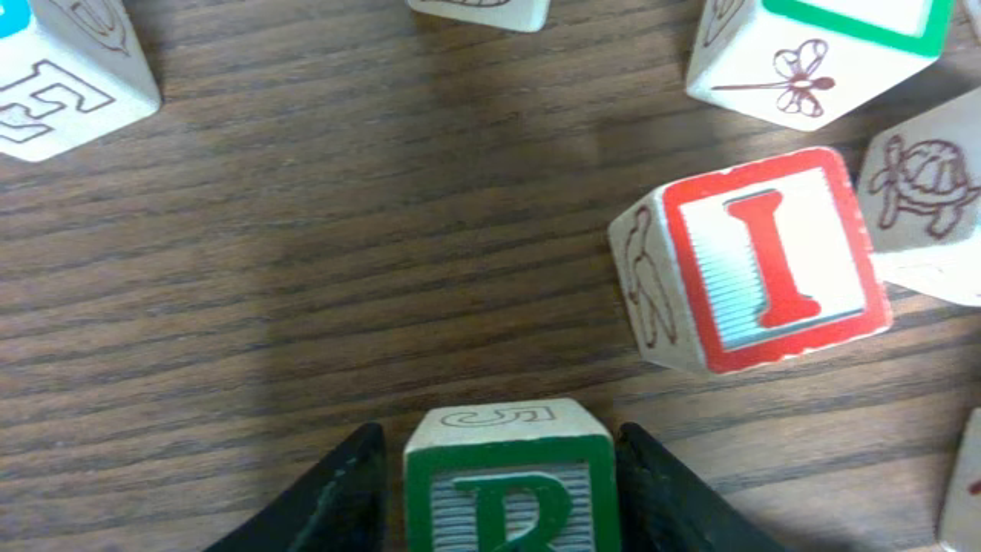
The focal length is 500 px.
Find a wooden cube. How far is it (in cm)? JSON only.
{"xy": [921, 170], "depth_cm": 8.8}
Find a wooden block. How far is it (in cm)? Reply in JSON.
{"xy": [794, 59], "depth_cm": 8.5}
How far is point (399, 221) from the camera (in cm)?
10.3
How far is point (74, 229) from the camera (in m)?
0.101
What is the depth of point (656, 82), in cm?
10.6
